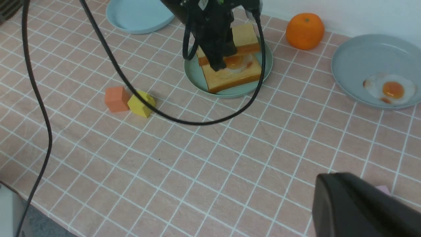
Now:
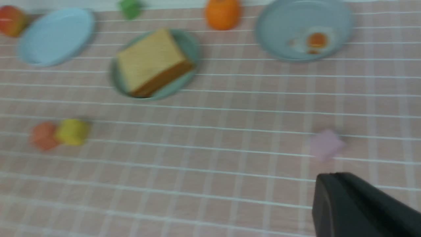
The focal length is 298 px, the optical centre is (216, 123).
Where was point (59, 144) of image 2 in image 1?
[126, 110]
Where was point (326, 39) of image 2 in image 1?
[402, 92]
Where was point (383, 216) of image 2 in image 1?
on the gripper
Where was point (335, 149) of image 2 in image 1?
hidden
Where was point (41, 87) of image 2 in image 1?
[121, 52]
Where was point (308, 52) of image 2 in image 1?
[380, 99]
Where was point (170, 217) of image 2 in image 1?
[208, 212]
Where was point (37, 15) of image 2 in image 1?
out of view
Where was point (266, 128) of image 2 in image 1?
[318, 160]
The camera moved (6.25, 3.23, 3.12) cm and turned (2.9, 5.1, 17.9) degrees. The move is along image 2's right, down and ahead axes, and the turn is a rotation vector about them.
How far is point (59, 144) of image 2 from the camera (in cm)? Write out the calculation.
Same point in image 1: (126, 110)
Lens distortion: small
With the camera's turn undone = (126, 110) rotated by (-2.9, -5.1, -17.9) degrees = (99, 158)
Disparity in x = 99 − 59 = 40 px
Pixels from centre = 99 − 216 = -117 px
Depth = (focal length × move right − pixels from centre × move ahead) ÷ disparity = (298 × 6.25 − (-117) × 3.12) ÷ 40 = (1862.5 − (-365.04)) ÷ 40 = 2227.54 ÷ 40 = 55.7 cm
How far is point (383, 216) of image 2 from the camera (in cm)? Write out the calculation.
Same point in image 1: it moves with the camera, so can't triangulate
Depth by eye ≈ 8.6 cm
